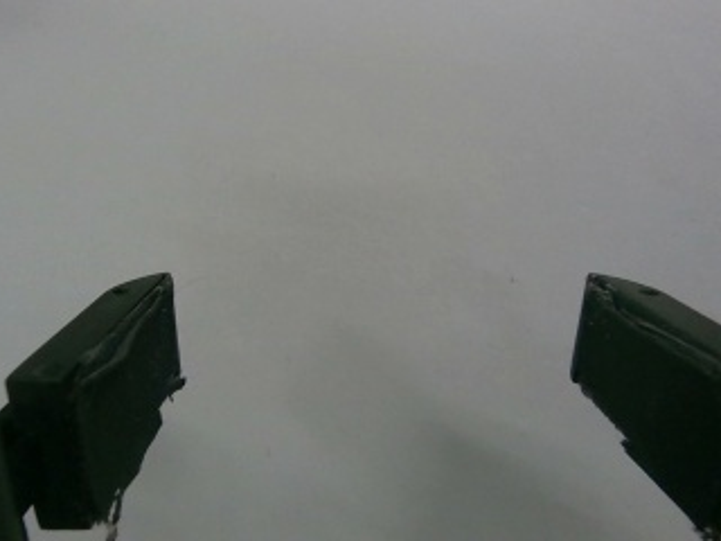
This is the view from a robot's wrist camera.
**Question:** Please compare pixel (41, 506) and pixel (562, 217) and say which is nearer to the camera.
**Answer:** pixel (41, 506)

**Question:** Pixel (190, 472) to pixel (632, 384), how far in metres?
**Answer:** 0.106 meters

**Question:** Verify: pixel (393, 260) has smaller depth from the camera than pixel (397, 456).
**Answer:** no

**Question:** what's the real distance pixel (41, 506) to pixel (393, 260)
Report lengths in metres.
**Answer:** 0.120 meters

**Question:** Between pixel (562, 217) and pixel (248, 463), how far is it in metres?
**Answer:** 0.131 meters

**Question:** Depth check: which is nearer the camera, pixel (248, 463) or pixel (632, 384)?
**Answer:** pixel (632, 384)

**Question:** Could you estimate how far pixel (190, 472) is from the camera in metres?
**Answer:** 0.127 meters

